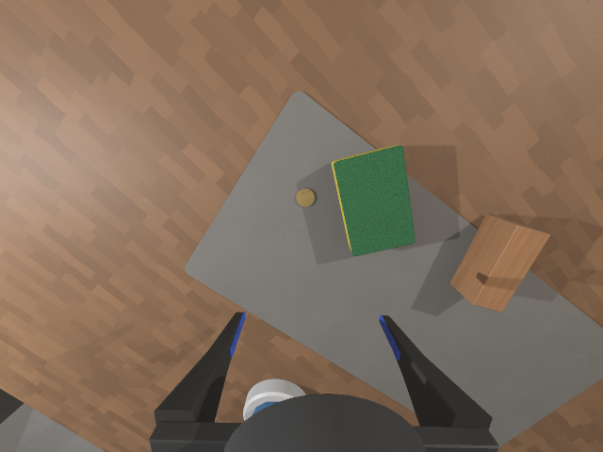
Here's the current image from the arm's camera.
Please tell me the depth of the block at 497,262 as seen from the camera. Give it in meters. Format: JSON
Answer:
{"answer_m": 0.228}
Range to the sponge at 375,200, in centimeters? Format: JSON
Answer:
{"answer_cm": 22.5}
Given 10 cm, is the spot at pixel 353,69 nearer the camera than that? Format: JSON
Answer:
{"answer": false}
